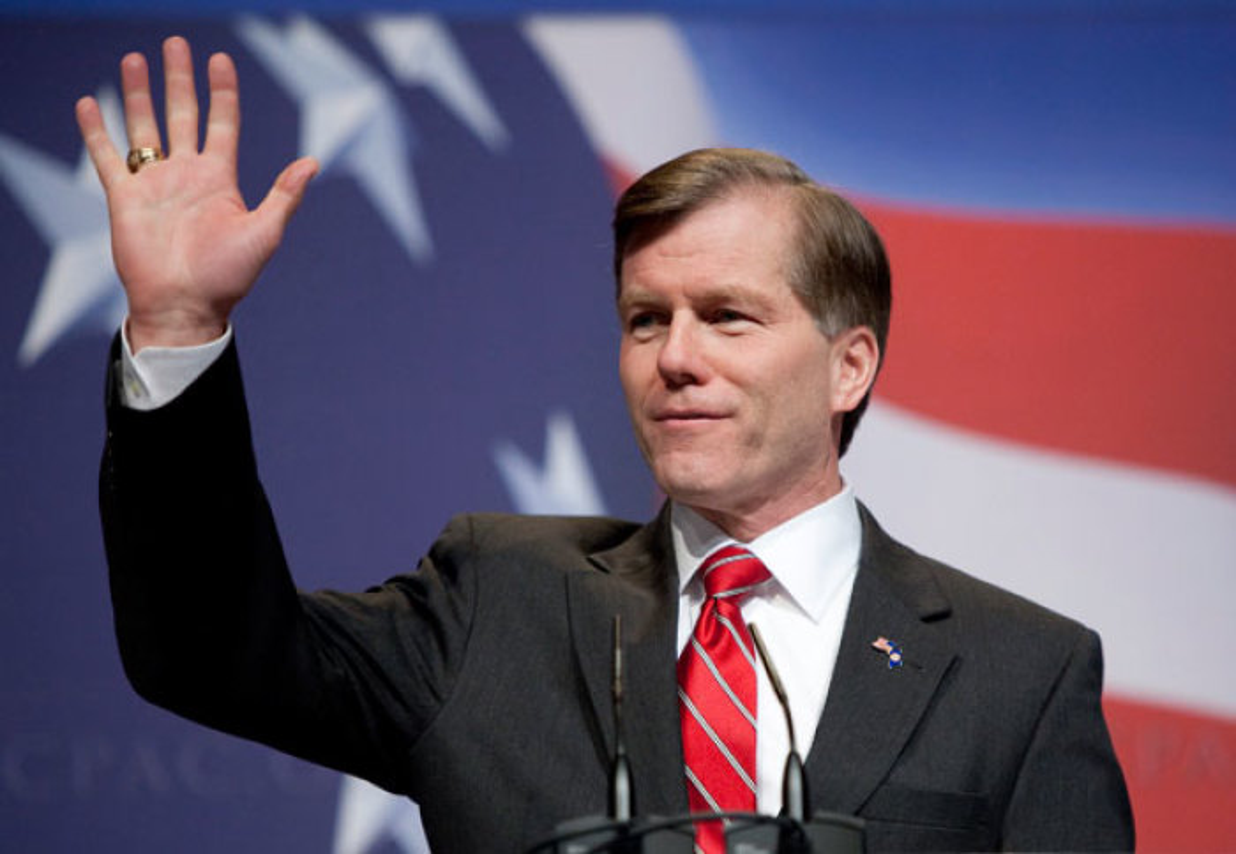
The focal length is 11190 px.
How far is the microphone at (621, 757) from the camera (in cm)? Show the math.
Edge pixels: (616, 617), (624, 822)
Physical size parallel to the image plane: about 13.8 cm
Size in the image = sqrt((624 - 616)^2 + (822 - 617)^2) = 205 px
Distance from the camera = focal length * physical size / size in the image = 11190 * 13.8 / 205 = 753.3 cm
